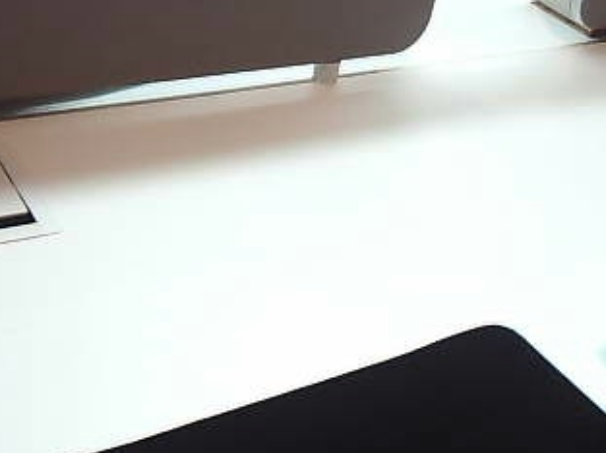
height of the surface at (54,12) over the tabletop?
Around 8.8 cm
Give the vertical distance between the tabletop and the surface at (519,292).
Around 0.0 cm
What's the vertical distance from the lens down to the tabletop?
Around 35.0 cm
